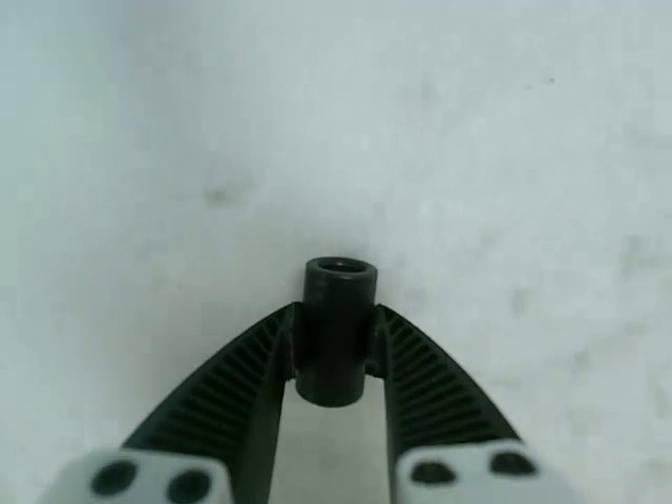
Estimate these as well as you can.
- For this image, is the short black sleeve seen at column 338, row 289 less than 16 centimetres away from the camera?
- Yes.
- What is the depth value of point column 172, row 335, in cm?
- Its depth is about 17.4 centimetres.
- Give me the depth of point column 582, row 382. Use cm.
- It's roughly 13.6 centimetres from the lens.
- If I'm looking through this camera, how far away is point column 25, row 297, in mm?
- I'd say 190 millimetres.
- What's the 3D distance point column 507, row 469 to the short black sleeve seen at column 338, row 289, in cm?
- They're about 5.9 centimetres apart.
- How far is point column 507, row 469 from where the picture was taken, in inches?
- Close to 3.1 inches.
